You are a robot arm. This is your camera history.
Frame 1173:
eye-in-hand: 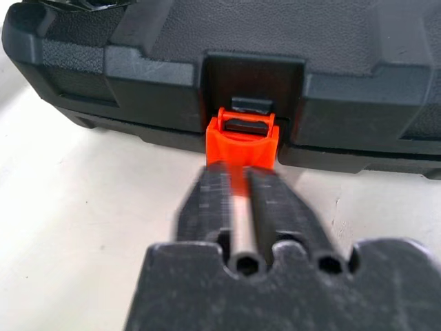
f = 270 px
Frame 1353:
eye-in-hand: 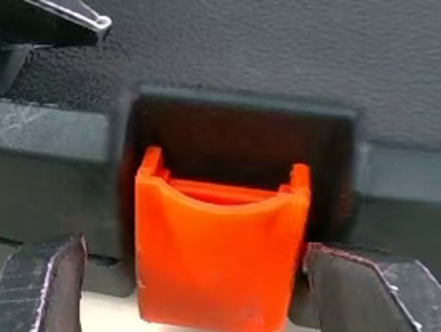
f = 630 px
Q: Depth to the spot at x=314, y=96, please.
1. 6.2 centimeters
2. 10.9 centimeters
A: 2
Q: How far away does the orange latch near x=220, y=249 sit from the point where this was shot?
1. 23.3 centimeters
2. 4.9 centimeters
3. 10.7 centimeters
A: 3
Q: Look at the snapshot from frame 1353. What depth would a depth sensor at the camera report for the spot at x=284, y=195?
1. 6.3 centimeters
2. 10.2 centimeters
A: 2
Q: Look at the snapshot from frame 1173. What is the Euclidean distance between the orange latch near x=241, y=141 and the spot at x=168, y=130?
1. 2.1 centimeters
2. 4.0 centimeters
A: 2
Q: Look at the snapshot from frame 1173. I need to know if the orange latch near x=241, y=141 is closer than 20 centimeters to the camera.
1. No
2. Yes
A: 2
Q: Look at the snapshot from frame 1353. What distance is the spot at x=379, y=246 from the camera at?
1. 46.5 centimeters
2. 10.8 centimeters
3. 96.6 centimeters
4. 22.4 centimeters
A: 2
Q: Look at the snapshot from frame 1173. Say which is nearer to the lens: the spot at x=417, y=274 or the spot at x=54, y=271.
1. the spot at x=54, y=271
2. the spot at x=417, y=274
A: 2
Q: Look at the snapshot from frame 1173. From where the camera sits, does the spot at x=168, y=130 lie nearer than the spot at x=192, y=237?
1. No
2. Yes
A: 1
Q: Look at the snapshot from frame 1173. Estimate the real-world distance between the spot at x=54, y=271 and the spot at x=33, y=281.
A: 1.0 centimeters
